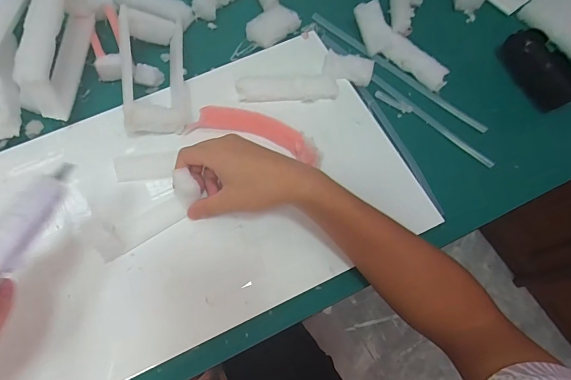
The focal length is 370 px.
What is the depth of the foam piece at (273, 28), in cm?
48.7
